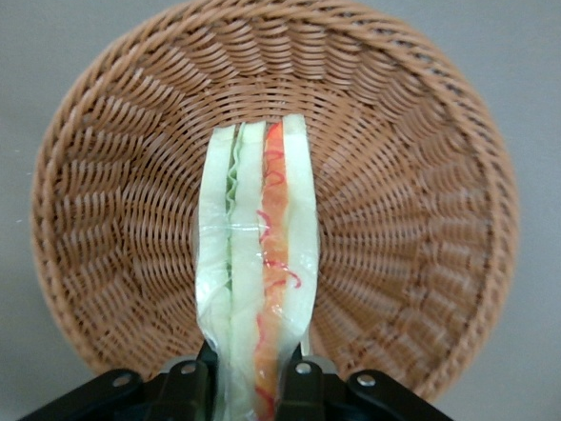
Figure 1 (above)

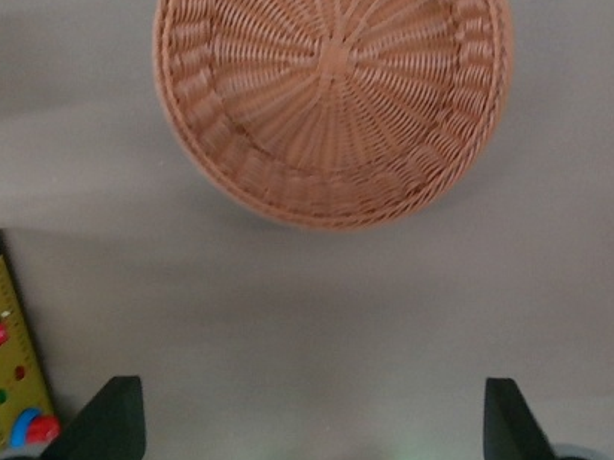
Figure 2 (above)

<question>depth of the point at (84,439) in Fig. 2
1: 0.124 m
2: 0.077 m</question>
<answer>1</answer>
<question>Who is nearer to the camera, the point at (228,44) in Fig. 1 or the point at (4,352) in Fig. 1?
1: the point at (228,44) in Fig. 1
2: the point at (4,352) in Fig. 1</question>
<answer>1</answer>
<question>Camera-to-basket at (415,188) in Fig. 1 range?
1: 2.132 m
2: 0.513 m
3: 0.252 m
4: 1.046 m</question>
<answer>3</answer>
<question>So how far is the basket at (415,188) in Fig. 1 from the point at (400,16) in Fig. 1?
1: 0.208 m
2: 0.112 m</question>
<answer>2</answer>
